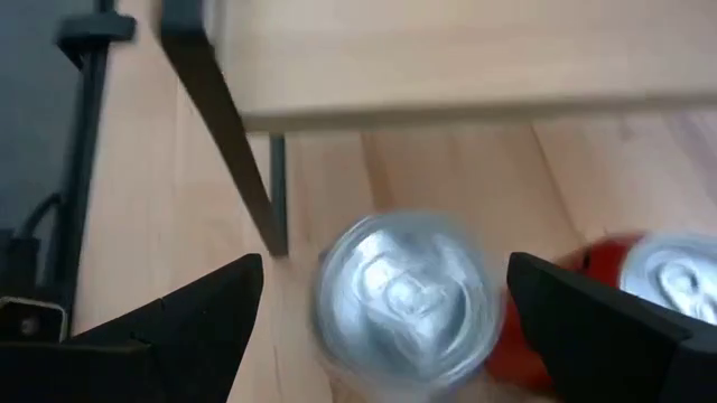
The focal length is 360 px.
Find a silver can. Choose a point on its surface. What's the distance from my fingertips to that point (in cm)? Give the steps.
Where the fingertips would meet: at (389, 264), depth: about 10.9 cm
Silver can: at (406, 293), depth: about 11.1 cm
Forward = object depth - fingertip depth = 11.1 - 10.9 = 0.2 cm
Right of the fingertips: about 0.5 cm
Down from the fingertips: about 1.0 cm
Total distance = sqrt(forward^2 + right^2 + down^2) = sqrt(0.2^2 + 0.5^2 + 1.0^2) = 1.1 cm
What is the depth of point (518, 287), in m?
0.101
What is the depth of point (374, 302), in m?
0.111
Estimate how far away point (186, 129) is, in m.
0.276
